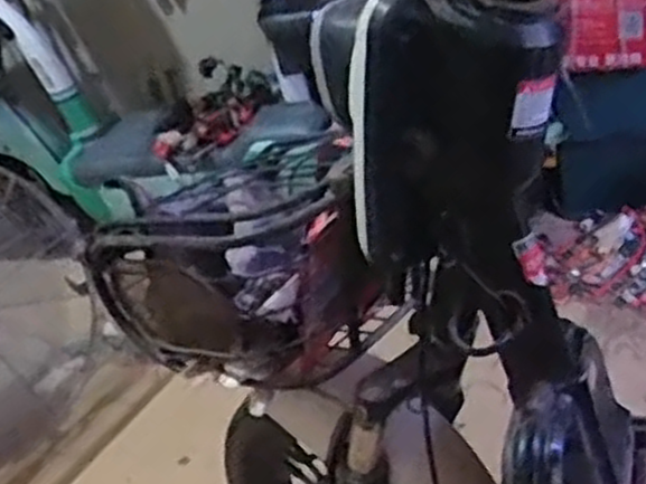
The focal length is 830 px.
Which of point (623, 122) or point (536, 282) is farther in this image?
point (623, 122)

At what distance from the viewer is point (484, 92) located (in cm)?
54.8

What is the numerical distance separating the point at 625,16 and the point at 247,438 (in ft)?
3.218

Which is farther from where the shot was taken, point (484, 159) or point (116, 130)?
point (116, 130)

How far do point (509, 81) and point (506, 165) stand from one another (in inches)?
2.66

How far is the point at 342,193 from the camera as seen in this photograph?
674mm

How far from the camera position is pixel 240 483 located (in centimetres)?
103.5

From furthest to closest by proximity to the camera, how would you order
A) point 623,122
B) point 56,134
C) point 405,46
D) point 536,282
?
1. point 56,134
2. point 623,122
3. point 536,282
4. point 405,46

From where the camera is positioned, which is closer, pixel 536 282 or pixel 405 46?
pixel 405 46

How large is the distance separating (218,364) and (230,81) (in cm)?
102.5

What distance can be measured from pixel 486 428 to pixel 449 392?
472 millimetres

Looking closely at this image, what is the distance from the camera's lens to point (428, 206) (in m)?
0.625

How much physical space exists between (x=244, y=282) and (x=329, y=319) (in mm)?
88

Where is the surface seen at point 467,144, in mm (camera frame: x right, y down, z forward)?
(102, -69, 579)

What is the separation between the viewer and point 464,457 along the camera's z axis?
81.9 centimetres

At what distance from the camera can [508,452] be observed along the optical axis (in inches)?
27.03

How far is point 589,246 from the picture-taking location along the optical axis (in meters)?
1.583

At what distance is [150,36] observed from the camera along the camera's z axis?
190.3 cm

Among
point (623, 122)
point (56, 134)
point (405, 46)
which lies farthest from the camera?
point (56, 134)

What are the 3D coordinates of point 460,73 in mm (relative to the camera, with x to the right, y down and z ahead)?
(92, -112, 547)

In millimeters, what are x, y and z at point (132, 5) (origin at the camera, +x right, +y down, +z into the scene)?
(-353, -477, 1876)

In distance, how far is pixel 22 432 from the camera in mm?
1463

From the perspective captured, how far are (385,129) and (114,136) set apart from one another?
1386 mm
